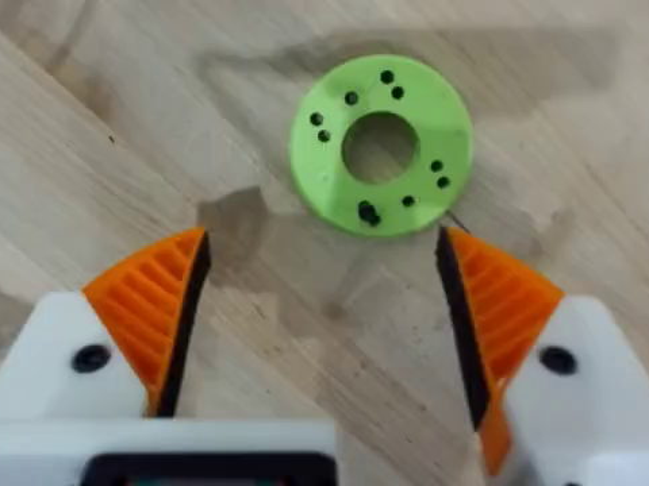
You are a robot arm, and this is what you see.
> I want to know how far the spot at (65, 255) is from the camera.
283 millimeters
> What's the as-the-crow-flies distance from the spot at (98, 255) to the spot at (42, 64)?
107 millimeters
> If you stretched a string from the spot at (606, 43) straight to the spot at (532, 294), how long would it be?
180 millimeters
> Give an estimate of the distance between the spot at (65, 255) and the spot at (541, 145).
271 millimeters
> Range to the spot at (532, 294)?
138 millimeters
> What's the range from the camera to the spot at (326, 357)?
294 millimeters
> Please tell me the depth of the spot at (541, 145) as seen from the camera.
261 millimeters
